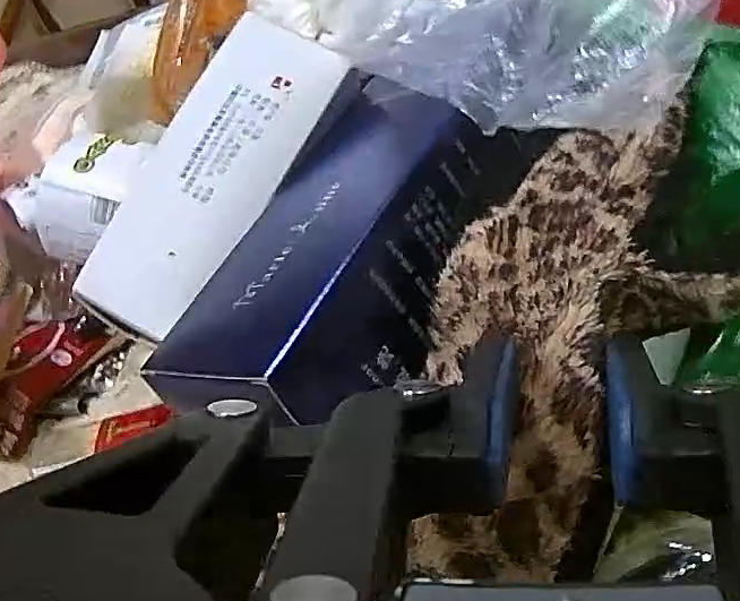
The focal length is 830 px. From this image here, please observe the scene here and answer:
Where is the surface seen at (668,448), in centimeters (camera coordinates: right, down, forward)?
(3.1, 1.7, 8.7)

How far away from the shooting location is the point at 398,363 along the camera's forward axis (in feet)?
0.674

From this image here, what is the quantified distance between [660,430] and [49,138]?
46.3cm

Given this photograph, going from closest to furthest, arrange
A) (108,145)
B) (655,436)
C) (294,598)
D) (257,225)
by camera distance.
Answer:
(294,598) < (655,436) < (257,225) < (108,145)

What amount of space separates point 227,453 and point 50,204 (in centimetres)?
27.8

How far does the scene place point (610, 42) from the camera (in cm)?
20.5

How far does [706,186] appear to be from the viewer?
18.6cm

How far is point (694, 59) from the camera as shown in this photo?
18.9 cm

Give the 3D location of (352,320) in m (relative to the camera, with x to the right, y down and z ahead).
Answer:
(-0.004, 0.005, 0.196)

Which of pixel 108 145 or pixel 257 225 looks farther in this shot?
pixel 108 145

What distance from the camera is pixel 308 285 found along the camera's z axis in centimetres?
19.9

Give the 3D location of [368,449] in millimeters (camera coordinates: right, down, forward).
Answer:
(-1, 15, 84)

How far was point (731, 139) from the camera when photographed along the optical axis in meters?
0.187

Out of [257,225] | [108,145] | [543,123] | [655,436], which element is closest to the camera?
[655,436]

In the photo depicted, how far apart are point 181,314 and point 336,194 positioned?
0.198 feet

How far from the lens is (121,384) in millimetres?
333

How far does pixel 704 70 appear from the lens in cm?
19.5

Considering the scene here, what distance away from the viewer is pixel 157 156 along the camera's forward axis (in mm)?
261

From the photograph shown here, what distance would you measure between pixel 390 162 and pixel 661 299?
98 millimetres

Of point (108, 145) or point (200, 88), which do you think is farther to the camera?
point (108, 145)

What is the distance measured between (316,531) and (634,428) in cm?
4.0
